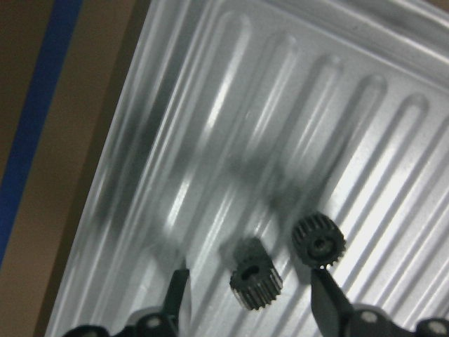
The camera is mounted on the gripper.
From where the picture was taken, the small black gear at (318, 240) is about 14 cm away.
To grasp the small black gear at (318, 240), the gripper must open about 2 cm.
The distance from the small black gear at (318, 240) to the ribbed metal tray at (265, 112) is 6 cm.
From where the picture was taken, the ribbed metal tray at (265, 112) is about 14 cm away.
